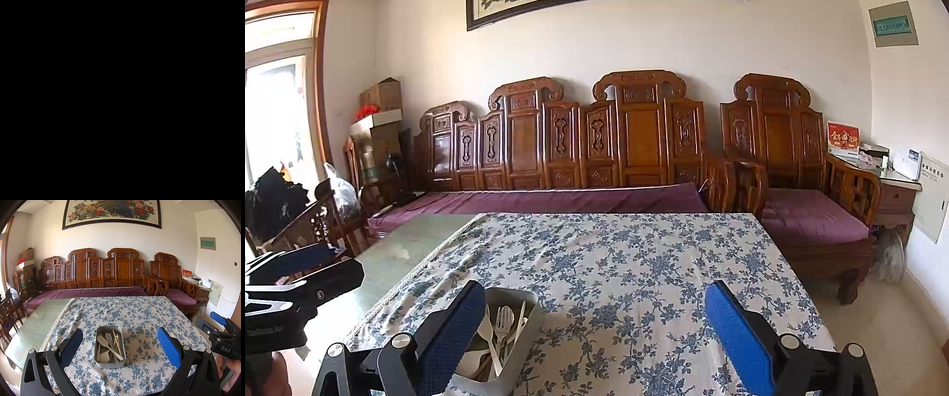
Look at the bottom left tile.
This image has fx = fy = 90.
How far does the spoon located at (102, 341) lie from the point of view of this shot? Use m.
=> 0.397 m
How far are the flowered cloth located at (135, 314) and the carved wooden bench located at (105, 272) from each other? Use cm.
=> 103.3 cm
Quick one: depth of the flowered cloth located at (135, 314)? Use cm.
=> 64.4 cm
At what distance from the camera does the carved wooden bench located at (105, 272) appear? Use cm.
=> 143.2 cm
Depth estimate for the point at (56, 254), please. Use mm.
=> 1262 mm
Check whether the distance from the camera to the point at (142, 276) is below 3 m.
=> yes
